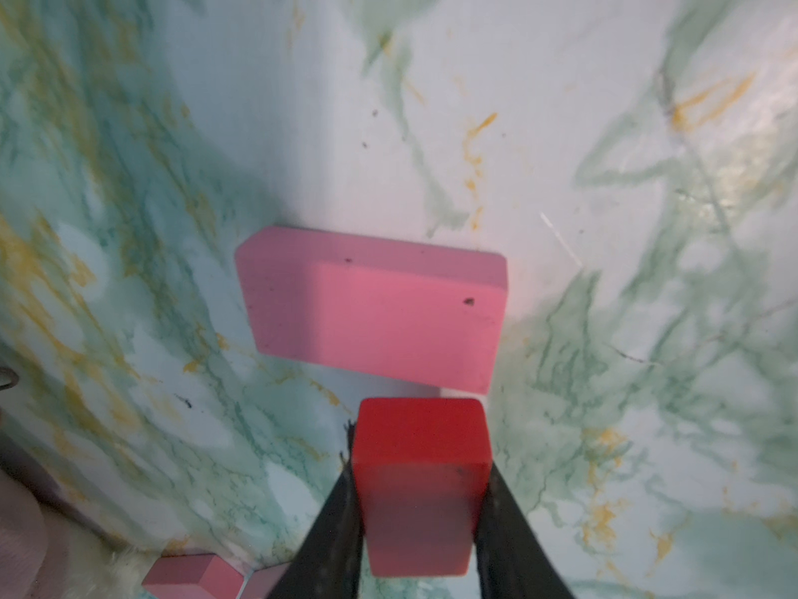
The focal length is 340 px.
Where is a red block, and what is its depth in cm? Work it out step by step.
Pixel: (420, 446)
Endpoints: (357, 487), (485, 487)
Apparent span = 485 - 357 = 128 px
True span: about 2.9 cm
Distance = focal length * true span / apparent span = 340 * 2.9 / 128 = 7.7 cm
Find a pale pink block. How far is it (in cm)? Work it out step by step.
Pixel: (387, 308)
Endpoints: (241, 284), (501, 325)
Apparent span = sqrt((501 - 241)^2 + (325 - 284)^2) = 263 px
True span: about 6.0 cm
Distance = focal length * true span / apparent span = 340 * 6.0 / 263 = 7.8 cm
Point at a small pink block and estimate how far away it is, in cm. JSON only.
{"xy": [183, 578], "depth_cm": 19.8}
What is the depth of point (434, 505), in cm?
7.7
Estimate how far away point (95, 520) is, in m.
0.210
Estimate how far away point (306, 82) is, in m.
0.069
